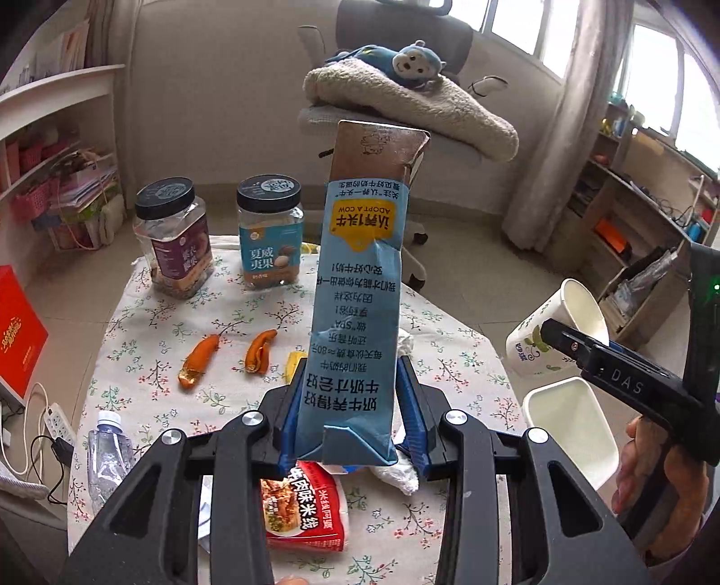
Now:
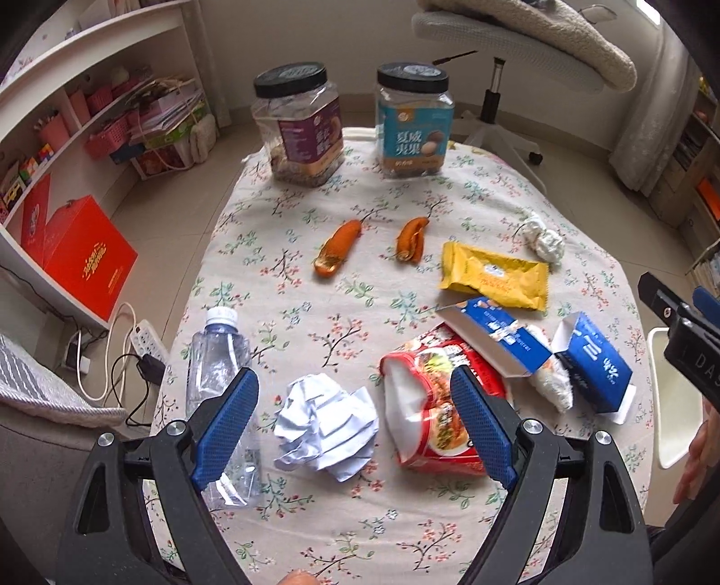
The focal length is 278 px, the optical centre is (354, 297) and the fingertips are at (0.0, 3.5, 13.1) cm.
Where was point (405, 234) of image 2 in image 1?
[252, 348]
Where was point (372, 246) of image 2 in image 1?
[227, 359]
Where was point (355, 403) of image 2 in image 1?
[208, 494]
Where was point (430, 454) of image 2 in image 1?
[269, 535]
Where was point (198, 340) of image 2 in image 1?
[93, 436]
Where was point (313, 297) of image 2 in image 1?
[178, 405]
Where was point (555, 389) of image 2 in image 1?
[394, 477]
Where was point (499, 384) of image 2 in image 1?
[328, 479]
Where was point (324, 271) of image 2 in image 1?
[186, 383]
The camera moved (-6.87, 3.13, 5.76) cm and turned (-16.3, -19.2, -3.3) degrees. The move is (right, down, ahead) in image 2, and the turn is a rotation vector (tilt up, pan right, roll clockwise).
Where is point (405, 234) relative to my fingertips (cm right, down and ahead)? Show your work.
Same point in image 1: (252, 348)
Lens distortion: too large to triangulate
Depth: about 29.5 cm
Right of the camera: about 5.6 cm
Down from the camera: about -7.0 cm
From the fingertips = (right, down, depth) - fingertips = (5.6, -7.0, 29.5) - (0.0, 3.5, 13.1) = (5.6, -10.5, 16.4) cm
If I closed now, would that point be between the fingertips? no
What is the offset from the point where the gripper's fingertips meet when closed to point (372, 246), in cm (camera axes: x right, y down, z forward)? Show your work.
Same point in image 1: (227, 359)
Lens distortion: too large to triangulate
Depth: about 31.3 cm
Right of the camera: about 2.1 cm
Down from the camera: about -5.9 cm
From the fingertips = (right, down, depth) - fingertips = (2.1, -5.9, 31.3) - (0.0, 3.5, 13.1) = (2.1, -9.4, 18.2) cm
If I closed now, would that point be between the fingertips? no
